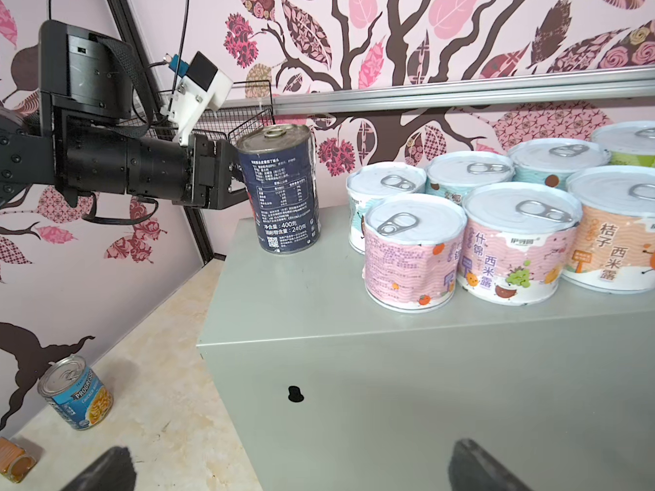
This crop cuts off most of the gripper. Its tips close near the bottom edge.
Only counting the approach direction, the blue-labelled can @ (275, 151) is forward of the fingertip plane by 253 millimetres.
Lining the jaws up with the blue-labelled can @ (275, 151) requires a translation of 9 millimetres to the left and 44 millimetres up.
